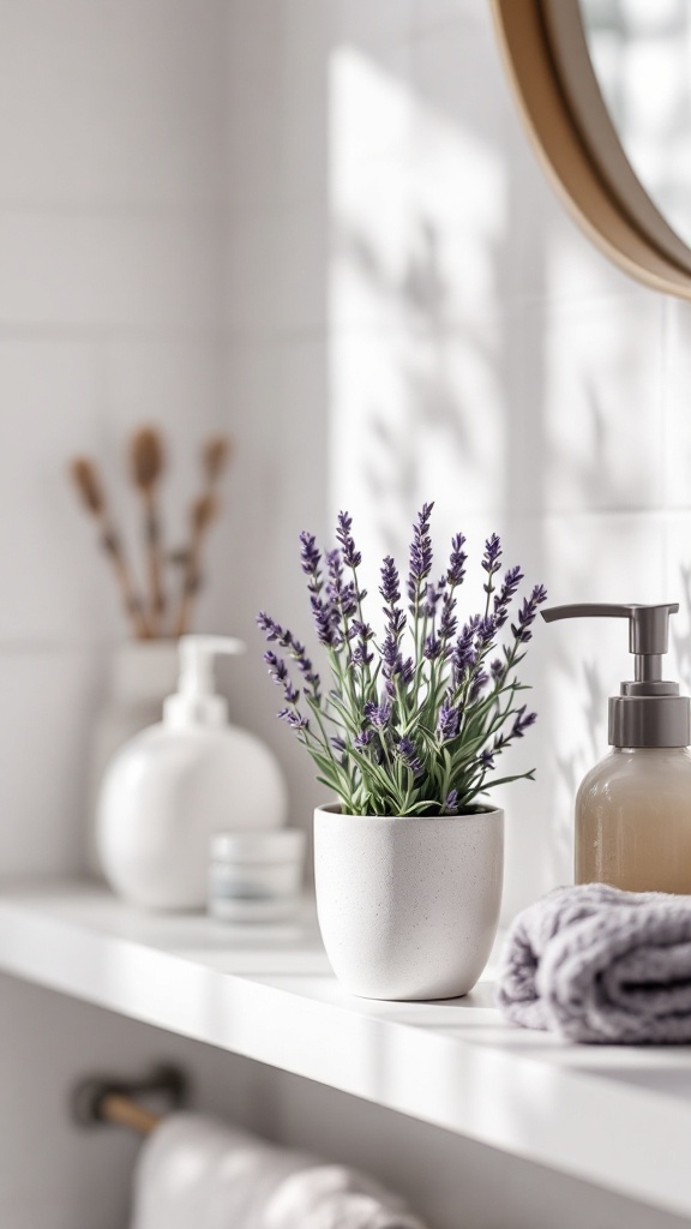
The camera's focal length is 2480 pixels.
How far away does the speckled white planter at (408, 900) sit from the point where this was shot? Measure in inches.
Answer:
48.3 in
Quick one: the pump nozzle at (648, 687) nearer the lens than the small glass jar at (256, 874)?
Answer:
yes
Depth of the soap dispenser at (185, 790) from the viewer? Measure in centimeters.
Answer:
152.5 cm
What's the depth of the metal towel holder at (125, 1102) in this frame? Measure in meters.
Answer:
1.645 m
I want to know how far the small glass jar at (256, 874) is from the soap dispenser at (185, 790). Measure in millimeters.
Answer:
81 mm
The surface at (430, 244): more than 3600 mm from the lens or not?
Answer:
no
